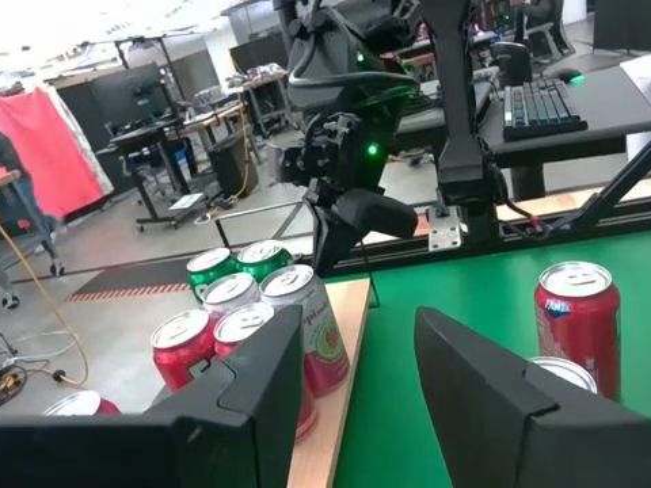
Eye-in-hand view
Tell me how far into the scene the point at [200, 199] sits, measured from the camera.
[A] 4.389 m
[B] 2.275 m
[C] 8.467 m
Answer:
A
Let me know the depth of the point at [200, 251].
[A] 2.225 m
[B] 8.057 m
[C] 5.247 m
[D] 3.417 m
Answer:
D
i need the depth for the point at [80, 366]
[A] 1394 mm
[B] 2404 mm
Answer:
B
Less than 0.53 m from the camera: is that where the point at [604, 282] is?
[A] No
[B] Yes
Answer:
B
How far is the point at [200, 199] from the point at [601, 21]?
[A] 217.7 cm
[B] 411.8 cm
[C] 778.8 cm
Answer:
B
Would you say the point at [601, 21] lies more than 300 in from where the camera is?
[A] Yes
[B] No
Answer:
B
